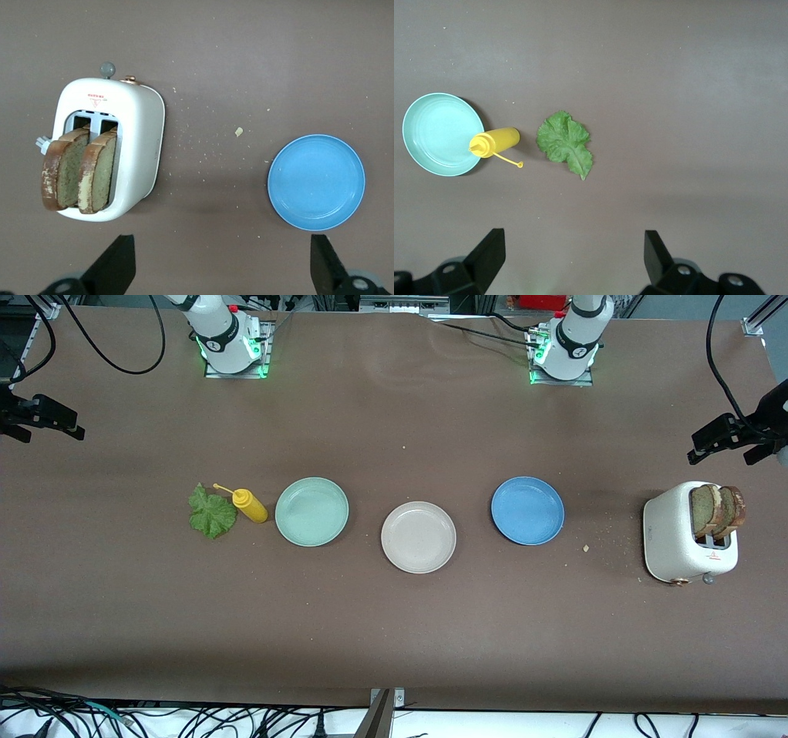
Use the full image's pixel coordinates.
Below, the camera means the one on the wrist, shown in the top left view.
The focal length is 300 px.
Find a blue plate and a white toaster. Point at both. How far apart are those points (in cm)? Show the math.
Blue plate: at (317, 183), depth ≈ 61.7 cm
White toaster: at (140, 132), depth ≈ 46.5 cm
Difference across the image ≈ 33.2 cm
Depth difference = 61.7 - 46.5 = 15.2 cm
Distance = √(difference across the image² + depth difference²) = √(33.2² + 15.2²) = 36.5 cm
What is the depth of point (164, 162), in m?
0.613
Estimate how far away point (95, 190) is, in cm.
40.1
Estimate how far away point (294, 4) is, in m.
0.600
